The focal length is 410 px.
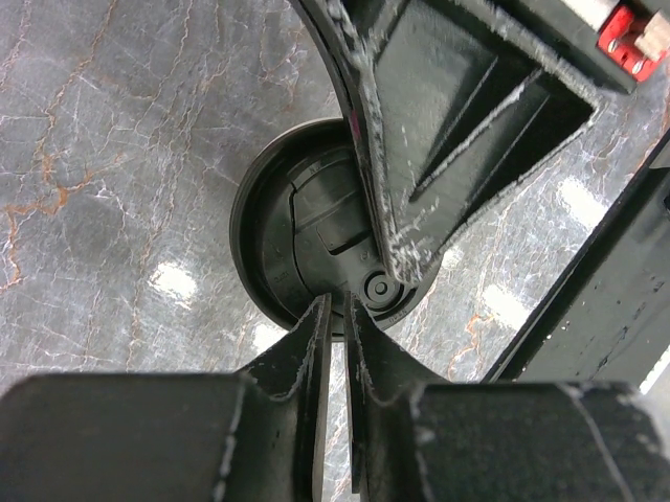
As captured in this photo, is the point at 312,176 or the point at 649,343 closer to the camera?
the point at 312,176

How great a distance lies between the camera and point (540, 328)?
1.057 feet

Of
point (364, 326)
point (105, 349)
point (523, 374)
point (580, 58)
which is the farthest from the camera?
point (523, 374)

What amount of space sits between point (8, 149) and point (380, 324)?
0.675 feet

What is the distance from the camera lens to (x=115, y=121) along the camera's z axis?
0.216 m

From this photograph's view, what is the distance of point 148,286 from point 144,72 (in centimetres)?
11.7

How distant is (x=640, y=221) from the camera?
1.074 feet

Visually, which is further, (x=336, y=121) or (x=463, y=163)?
(x=336, y=121)

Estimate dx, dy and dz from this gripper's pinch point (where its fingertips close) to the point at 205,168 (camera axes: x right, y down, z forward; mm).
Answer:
(-75, -66, 83)

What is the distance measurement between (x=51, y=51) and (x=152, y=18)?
0.052m

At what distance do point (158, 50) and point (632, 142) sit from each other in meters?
0.337

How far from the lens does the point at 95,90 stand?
0.694ft

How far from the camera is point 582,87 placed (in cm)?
9.5

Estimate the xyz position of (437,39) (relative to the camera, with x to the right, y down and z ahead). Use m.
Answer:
(0.022, -0.048, 0.092)

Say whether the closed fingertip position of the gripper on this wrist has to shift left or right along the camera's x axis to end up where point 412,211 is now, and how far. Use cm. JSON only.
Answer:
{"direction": "right", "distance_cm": 2.3}

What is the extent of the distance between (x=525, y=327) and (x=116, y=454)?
0.331m

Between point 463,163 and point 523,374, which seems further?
point 523,374

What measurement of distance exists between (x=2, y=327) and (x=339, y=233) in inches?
7.93

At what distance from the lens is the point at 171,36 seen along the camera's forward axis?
0.710 ft

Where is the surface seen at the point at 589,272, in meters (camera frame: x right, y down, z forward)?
(0.199, 0.016, 0.326)

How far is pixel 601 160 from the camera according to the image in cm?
30.8

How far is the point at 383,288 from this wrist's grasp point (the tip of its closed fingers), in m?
0.020

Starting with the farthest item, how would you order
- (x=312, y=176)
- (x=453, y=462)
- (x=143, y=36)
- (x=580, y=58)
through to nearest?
(x=143, y=36) > (x=312, y=176) > (x=580, y=58) > (x=453, y=462)

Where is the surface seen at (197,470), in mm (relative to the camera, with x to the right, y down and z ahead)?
(-12, 19, 35)

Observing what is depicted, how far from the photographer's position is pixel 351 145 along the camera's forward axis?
0.140 metres

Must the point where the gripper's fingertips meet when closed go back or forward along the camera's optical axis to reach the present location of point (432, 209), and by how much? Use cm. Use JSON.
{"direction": "back", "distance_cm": 2.7}

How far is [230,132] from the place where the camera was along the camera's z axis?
0.764ft
